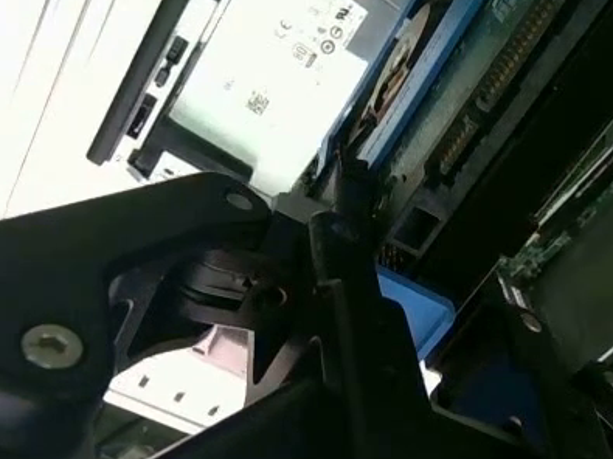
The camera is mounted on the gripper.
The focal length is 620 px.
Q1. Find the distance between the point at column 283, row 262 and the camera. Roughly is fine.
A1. Approx. 113 mm.

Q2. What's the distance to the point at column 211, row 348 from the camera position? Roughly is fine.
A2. Approx. 608 mm.

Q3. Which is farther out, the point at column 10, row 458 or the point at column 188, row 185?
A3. The point at column 188, row 185.

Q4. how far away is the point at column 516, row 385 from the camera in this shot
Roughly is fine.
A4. Approx. 102 mm.

